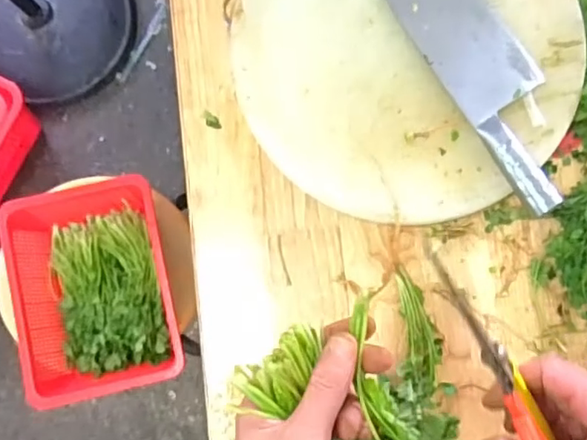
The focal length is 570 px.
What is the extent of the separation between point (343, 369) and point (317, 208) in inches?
12.61

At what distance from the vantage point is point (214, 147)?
647 millimetres

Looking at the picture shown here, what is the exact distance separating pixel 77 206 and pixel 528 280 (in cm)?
69.6

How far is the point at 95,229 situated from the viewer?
0.94m

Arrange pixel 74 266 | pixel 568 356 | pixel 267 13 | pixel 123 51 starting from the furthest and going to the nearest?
pixel 123 51
pixel 74 266
pixel 267 13
pixel 568 356

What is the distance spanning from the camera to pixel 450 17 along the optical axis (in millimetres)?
587

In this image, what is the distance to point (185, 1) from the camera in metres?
0.67

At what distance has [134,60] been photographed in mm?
1449

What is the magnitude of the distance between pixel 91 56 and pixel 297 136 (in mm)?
998

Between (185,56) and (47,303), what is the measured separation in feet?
1.60

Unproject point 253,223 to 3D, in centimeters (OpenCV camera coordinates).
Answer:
(-4.0, 0.5, 63.0)

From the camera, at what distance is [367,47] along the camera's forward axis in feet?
1.97

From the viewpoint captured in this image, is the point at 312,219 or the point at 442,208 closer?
the point at 442,208

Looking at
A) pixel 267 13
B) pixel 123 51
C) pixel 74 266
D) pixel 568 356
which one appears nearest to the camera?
pixel 568 356

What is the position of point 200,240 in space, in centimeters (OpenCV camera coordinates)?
(-9.5, 2.3, 63.2)

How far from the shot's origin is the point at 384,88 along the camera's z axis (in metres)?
0.59

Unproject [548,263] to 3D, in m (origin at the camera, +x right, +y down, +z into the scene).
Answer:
(0.274, 0.046, 0.577)

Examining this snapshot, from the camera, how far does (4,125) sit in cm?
132.6

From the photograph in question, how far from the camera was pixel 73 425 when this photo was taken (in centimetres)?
139.5

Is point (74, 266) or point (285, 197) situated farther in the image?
point (74, 266)

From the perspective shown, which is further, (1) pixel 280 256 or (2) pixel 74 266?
(2) pixel 74 266

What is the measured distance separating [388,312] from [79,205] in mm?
567

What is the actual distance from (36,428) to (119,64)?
86.9cm
